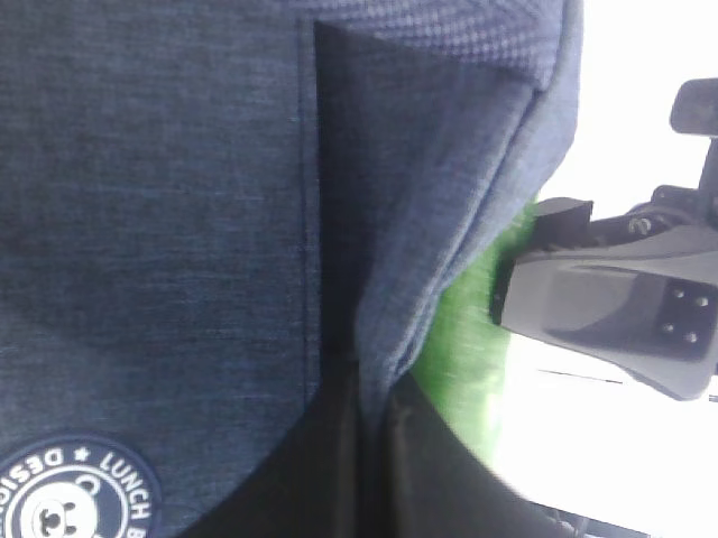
How far would I have to move to get from point x=316, y=512 to point x=495, y=501 in a straight line? Answer in cm.
2.2
Looking at this photo, what's the depth of point x=127, y=391? Answer in cm.
11.1
Which of point x=495, y=501 and point x=267, y=219 is at the front, depth-wise?
point x=495, y=501
